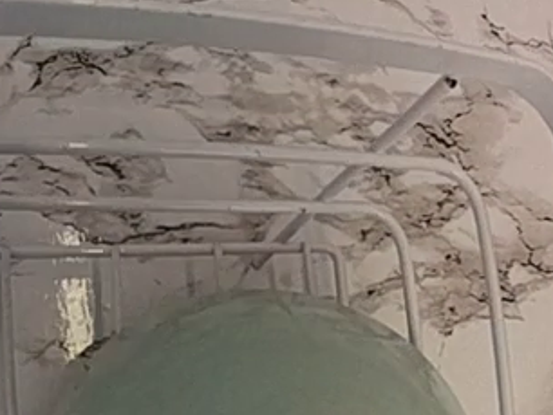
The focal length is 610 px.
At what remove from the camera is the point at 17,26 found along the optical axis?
0.283ft

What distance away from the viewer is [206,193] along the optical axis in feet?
0.684

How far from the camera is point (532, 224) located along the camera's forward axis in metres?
0.269

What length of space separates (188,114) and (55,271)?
73mm

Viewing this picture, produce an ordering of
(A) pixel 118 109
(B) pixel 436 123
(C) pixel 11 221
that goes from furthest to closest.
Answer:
(B) pixel 436 123
(A) pixel 118 109
(C) pixel 11 221

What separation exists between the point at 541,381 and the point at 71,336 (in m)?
0.199

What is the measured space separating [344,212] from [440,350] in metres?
0.067

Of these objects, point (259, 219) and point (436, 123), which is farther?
point (436, 123)

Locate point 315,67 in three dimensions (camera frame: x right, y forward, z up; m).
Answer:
(0.016, 0.240, 0.056)

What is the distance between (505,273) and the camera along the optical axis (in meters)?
0.255

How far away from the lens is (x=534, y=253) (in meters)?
0.265

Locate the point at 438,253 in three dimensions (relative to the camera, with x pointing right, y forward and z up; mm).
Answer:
(66, 242, -18)

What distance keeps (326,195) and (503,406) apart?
0.381 feet

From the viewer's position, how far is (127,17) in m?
0.089

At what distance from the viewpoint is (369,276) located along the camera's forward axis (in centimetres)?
22.6

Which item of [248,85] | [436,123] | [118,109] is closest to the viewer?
[118,109]

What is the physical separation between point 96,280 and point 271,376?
0.308 feet

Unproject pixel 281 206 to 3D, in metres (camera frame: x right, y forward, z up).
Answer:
(0.002, 0.218, 0.000)

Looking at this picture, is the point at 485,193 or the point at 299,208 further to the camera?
the point at 485,193

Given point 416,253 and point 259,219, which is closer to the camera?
point 259,219

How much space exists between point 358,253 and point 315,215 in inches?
0.87

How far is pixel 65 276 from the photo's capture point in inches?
7.18

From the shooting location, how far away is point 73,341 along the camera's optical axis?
0.584ft
